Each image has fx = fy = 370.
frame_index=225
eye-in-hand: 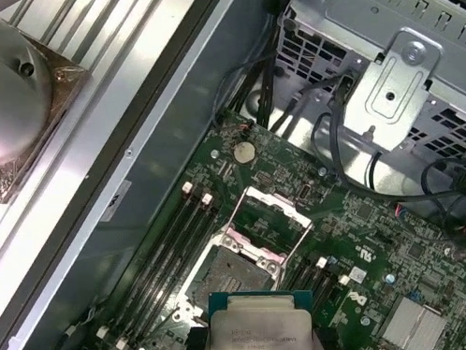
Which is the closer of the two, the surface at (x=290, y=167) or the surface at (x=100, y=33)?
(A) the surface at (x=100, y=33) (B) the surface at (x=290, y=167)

B

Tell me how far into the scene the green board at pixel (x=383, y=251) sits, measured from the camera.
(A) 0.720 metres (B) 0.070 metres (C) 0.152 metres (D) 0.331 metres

D

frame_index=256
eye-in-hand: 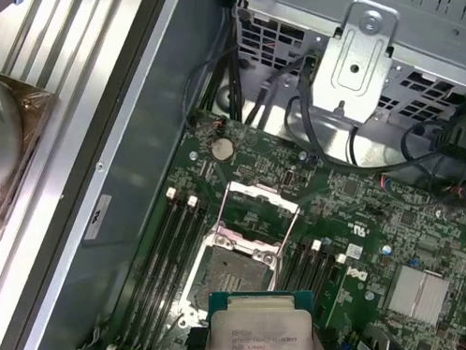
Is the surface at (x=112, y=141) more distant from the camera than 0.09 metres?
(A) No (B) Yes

B

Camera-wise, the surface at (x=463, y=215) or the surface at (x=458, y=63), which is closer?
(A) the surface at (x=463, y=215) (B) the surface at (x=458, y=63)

B

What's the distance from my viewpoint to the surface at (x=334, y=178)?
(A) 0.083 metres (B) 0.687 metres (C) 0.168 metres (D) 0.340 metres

D

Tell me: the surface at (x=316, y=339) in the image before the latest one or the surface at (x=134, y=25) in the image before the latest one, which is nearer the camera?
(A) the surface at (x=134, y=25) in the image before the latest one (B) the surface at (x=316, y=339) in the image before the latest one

B

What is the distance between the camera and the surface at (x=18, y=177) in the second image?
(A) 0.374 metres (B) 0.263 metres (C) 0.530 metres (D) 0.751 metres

A

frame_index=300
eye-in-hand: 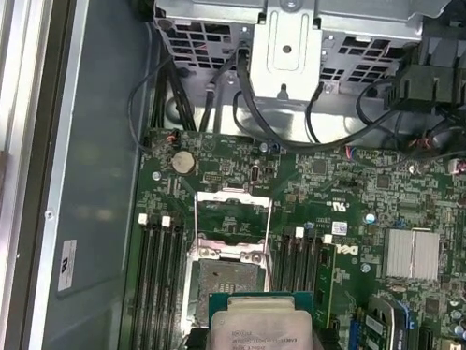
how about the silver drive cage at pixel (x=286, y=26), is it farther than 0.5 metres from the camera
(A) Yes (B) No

B

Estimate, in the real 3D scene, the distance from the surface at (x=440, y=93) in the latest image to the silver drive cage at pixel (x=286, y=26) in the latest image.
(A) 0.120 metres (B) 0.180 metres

A

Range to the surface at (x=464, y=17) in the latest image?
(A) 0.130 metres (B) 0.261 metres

B

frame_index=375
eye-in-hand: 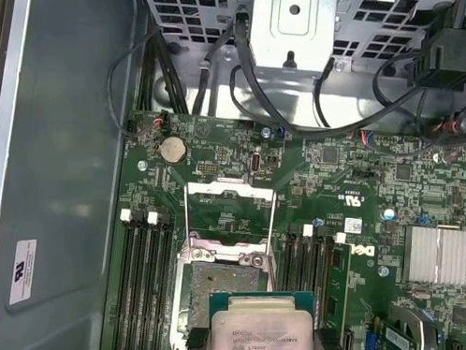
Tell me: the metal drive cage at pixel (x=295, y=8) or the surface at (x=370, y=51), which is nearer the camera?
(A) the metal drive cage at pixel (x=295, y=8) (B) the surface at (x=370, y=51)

A

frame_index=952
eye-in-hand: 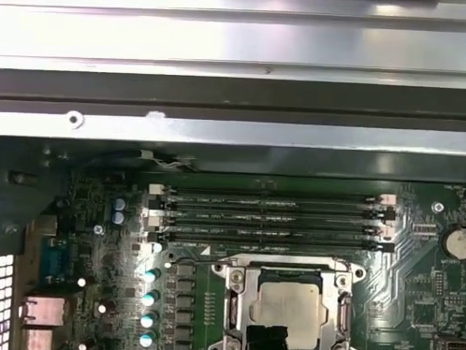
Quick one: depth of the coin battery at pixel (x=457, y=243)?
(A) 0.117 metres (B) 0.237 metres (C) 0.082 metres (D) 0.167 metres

B

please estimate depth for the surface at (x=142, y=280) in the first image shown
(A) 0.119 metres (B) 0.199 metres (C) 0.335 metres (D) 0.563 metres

C

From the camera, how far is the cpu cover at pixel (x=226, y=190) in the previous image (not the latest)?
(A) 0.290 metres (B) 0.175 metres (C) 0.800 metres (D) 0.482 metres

A

